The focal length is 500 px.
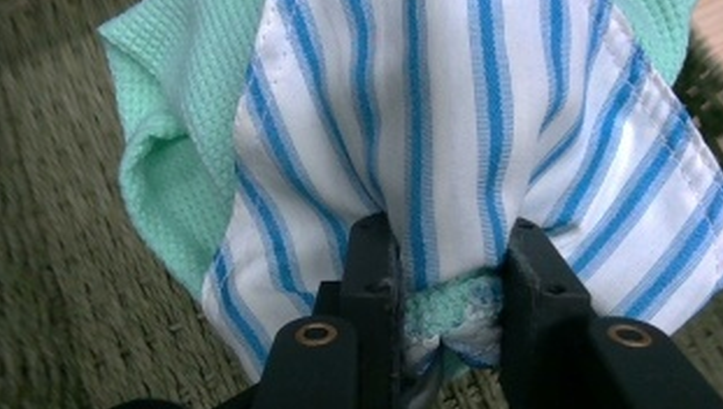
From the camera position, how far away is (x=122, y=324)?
20.9 centimetres

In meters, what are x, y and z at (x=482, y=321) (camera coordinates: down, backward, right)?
(0.021, -0.087, 0.021)

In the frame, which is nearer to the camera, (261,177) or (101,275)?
(261,177)

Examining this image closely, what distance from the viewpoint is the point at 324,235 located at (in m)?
0.102

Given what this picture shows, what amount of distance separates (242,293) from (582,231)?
6.7 cm

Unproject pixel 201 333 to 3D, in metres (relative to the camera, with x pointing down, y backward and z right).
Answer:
(0.052, -0.206, -0.065)

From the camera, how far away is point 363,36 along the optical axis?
89 millimetres

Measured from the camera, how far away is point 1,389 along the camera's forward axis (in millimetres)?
161

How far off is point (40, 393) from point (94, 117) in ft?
0.419

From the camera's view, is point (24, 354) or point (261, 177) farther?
point (24, 354)

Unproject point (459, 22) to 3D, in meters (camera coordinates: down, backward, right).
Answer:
(-0.029, -0.080, 0.016)

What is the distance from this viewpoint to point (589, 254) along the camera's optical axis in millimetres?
94

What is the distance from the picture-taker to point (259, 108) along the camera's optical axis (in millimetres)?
95

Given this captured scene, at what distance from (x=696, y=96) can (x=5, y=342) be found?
0.255m

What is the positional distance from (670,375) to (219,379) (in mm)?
175

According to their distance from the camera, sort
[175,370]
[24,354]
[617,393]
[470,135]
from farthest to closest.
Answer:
1. [175,370]
2. [24,354]
3. [470,135]
4. [617,393]

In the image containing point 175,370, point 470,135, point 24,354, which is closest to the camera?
point 470,135

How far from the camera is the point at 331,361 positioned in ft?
0.214

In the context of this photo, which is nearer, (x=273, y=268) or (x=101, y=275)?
(x=273, y=268)

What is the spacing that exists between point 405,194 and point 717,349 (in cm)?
18.4

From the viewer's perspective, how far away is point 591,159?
9.6cm

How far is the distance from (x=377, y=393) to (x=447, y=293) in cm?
2.1

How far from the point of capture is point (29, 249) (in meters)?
0.215
